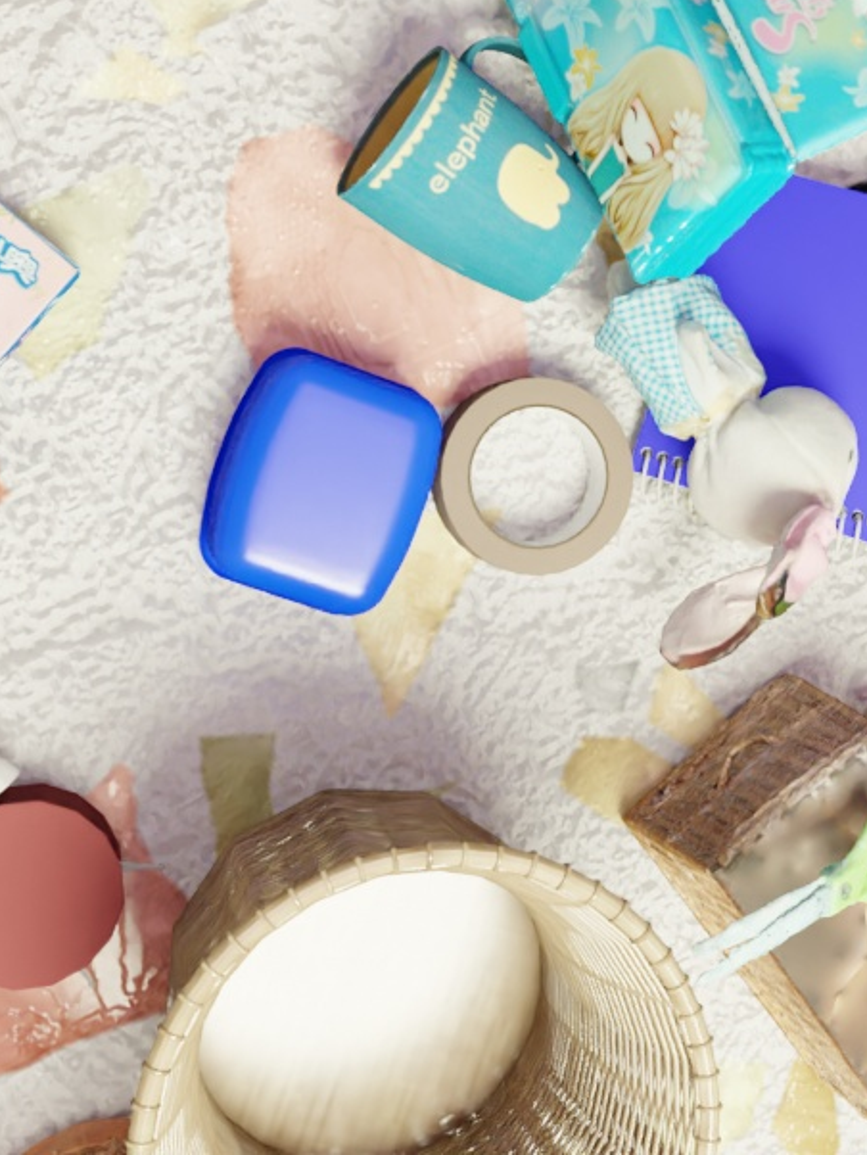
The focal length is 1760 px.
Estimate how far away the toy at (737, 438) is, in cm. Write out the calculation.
Edge pixels: (613, 264), (696, 669)
Physical size ≈ 19.1 cm
Size in the image = √((696 - 613)² + (669 - 264)²) = 413 px
Distance = focal length · physical size / size in the image = 1760 · 19.1 / 413 = 81.4 cm
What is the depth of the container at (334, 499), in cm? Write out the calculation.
Edge pixels: (360, 368), (277, 596)
Physical size ≈ 11.1 cm
Size in the image = √((360 - 277)² + (596 - 368)²) = 243 px
Distance = focal length · physical size / size in the image = 1760 · 11.1 / 243 = 80.4 cm
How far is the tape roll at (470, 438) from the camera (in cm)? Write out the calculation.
Edge pixels: (435, 476), (633, 475)
Physical size ≈ 9.5 cm
Size in the image = √((633 - 435)² + (476 - 475)²) = 198 px
Distance = focal length · physical size / size in the image = 1760 · 9.5 / 198 = 84.4 cm
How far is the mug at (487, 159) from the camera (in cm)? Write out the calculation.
Edge pixels: (377, 111), (581, 255)
Physical size ≈ 11.5 cm
Size in the image = √((581 - 377)² + (255 - 111)²) = 250 px
Distance = focal length · physical size / size in the image = 1760 · 11.5 / 250 = 81.0 cm
